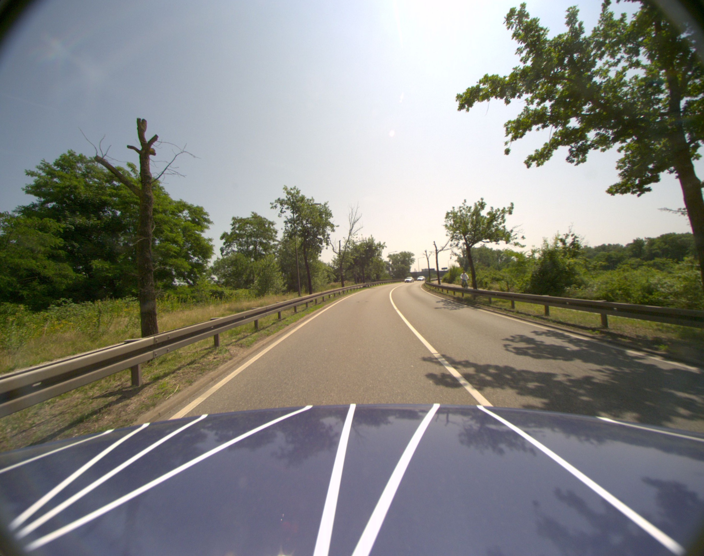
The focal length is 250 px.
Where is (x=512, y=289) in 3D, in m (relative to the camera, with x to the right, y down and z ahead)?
(11.43, 0.62, 17.78)

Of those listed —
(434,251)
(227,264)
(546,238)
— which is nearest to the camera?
(546,238)

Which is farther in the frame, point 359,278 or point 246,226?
point 359,278

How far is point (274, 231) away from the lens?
133 feet

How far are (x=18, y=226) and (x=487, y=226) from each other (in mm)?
25768

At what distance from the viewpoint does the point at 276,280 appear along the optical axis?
83.3 feet

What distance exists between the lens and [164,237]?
18.1 m

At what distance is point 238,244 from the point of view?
4045 cm

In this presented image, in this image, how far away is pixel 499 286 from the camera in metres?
19.3

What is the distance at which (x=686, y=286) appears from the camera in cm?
783

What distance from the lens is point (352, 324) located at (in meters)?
8.98

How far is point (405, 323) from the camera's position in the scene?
9057mm

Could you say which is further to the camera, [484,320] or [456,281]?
[456,281]

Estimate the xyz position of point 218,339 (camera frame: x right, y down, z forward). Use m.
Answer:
(-2.76, 1.20, 5.05)

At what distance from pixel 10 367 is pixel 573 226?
26798 mm

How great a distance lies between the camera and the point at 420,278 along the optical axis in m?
77.0

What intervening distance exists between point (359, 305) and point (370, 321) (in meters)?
5.84

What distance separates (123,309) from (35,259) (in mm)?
5906

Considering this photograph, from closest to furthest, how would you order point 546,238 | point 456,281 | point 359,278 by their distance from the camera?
point 546,238
point 456,281
point 359,278

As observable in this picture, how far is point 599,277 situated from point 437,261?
46.8ft

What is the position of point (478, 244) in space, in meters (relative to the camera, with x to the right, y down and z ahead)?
(7.99, -2.33, 15.82)

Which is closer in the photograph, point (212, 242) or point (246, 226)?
point (212, 242)

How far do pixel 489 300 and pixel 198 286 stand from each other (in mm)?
21838
